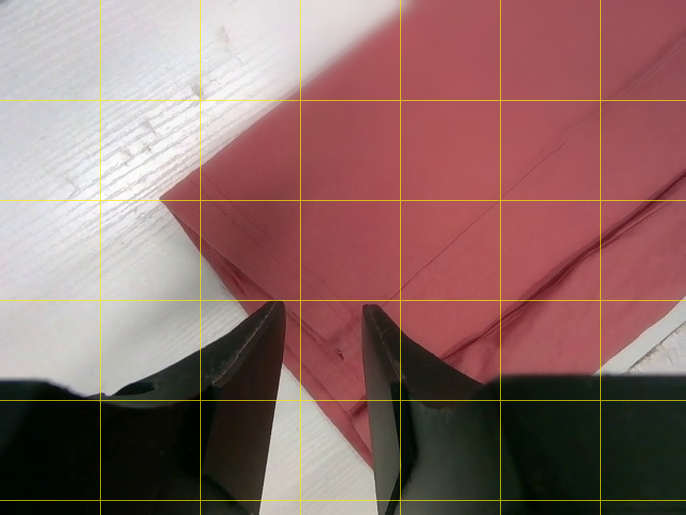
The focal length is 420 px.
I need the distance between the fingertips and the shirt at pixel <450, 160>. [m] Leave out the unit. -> 0.14
